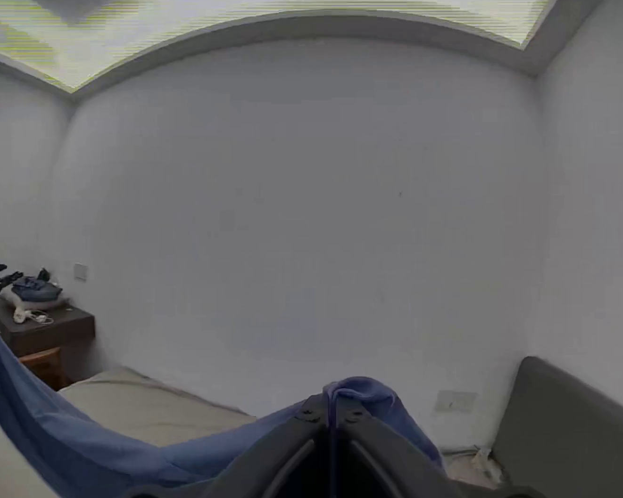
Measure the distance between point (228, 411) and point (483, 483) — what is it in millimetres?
1136

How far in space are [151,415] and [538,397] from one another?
60.03 inches

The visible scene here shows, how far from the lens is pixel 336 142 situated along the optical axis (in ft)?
3.41

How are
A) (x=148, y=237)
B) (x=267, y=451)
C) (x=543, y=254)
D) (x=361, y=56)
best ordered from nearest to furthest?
(x=267, y=451)
(x=543, y=254)
(x=361, y=56)
(x=148, y=237)

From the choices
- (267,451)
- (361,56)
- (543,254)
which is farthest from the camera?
(361,56)

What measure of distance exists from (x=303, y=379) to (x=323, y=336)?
0.21m

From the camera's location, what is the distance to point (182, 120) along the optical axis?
4.009ft

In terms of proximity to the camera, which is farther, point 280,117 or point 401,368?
point 280,117

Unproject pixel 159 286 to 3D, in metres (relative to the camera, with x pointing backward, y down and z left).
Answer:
(-1.185, 0.162, 0.754)

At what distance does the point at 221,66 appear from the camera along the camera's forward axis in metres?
1.20

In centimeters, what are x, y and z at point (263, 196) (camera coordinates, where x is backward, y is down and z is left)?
(-109.1, -21.8, 19.8)

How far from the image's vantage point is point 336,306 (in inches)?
39.27

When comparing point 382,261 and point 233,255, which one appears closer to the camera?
point 382,261

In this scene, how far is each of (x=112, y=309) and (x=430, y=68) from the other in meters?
2.04

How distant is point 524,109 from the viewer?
2.803 ft

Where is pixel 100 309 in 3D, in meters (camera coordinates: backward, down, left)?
(-1.288, 0.310, 1.295)

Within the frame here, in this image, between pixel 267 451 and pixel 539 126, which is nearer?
pixel 267 451

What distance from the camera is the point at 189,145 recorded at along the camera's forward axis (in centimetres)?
119.7

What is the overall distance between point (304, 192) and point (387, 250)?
394 millimetres

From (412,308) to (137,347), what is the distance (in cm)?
140.5

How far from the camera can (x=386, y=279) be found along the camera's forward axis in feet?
3.17

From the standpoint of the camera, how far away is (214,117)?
117.7 cm

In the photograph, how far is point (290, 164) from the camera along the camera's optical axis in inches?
42.31
